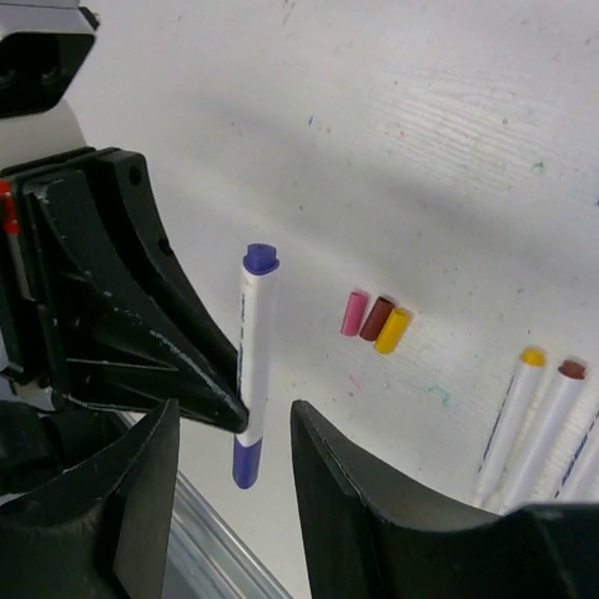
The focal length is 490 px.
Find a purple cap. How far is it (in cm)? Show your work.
Location: (260, 261)
Endpoints: (243, 259), (277, 259)
Size in pixels = 277 - 243 = 34 px
True size ≈ 1.1 cm
Depth = focal length * true size / size in pixels = 490 * 1.1 / 34 = 15.9 cm
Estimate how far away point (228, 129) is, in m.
0.417
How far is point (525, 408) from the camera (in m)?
0.277
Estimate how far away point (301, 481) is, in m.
0.121
